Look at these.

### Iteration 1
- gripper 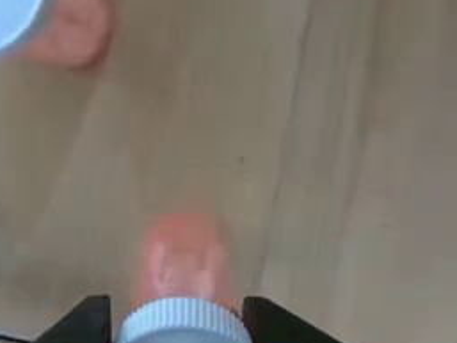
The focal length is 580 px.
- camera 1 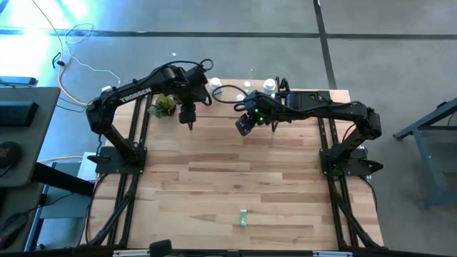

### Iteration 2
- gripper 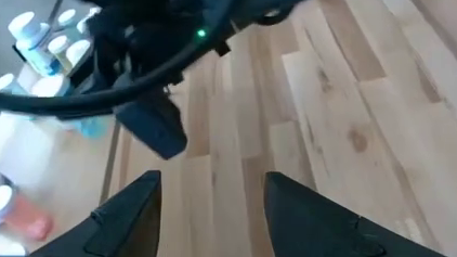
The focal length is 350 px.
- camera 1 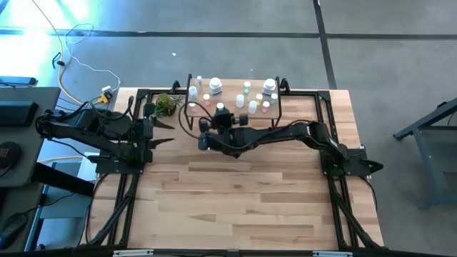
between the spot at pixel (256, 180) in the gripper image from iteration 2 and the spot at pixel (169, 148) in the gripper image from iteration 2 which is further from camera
the spot at pixel (256, 180) in the gripper image from iteration 2
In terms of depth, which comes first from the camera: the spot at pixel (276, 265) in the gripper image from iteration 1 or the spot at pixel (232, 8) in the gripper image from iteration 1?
the spot at pixel (232, 8) in the gripper image from iteration 1
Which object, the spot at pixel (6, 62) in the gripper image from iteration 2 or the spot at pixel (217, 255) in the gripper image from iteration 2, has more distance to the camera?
the spot at pixel (6, 62) in the gripper image from iteration 2
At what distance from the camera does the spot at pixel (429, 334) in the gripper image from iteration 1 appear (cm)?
31 cm
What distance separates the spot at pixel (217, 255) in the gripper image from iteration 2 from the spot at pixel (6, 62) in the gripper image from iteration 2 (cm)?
285 cm
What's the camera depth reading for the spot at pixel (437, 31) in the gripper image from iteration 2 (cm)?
55 cm
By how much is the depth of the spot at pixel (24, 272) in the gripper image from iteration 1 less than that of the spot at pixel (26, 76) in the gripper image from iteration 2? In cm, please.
36 cm
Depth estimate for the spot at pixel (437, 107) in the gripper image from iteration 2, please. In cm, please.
47 cm
